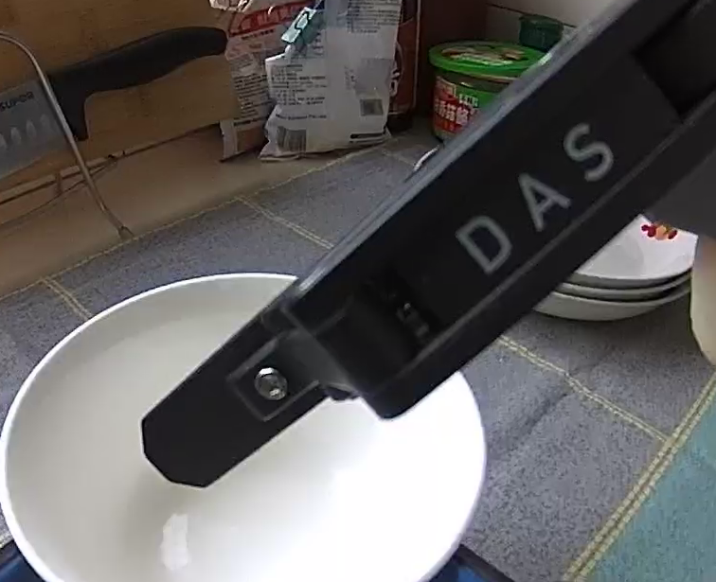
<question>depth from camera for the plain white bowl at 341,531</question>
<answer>Approximately 159 millimetres.</answer>
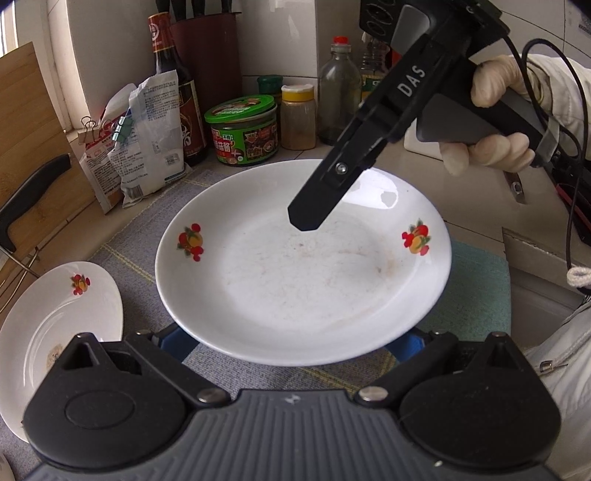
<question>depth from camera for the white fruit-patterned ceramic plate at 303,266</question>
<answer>Approximately 164 millimetres.</answer>
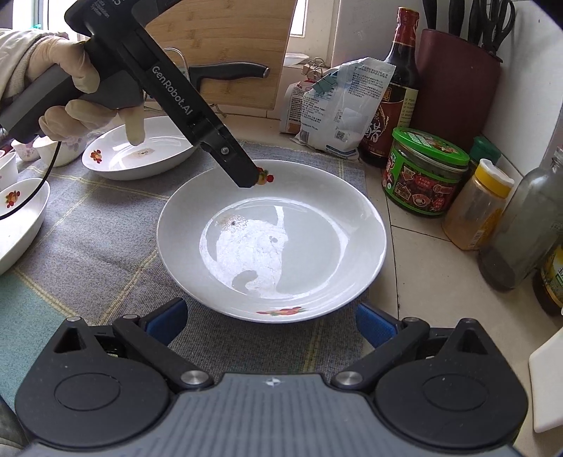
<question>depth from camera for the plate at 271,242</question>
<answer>Approximately 223 millimetres.</answer>
